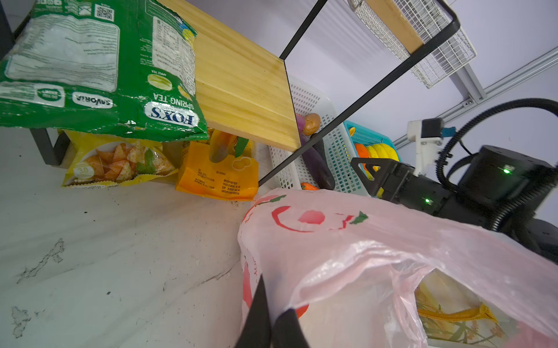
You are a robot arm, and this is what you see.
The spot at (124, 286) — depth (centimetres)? 25.3 centimeters
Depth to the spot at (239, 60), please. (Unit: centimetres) 30.1 centimeters
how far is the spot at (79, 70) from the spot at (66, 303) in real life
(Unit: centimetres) 24.1 centimeters
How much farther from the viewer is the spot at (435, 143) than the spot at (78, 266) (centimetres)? 7.5 centimeters
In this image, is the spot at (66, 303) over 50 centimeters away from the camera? no
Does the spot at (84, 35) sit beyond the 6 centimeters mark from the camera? yes
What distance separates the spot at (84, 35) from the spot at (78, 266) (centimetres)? 24.2 centimeters
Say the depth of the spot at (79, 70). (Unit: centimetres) 13.9 centimeters
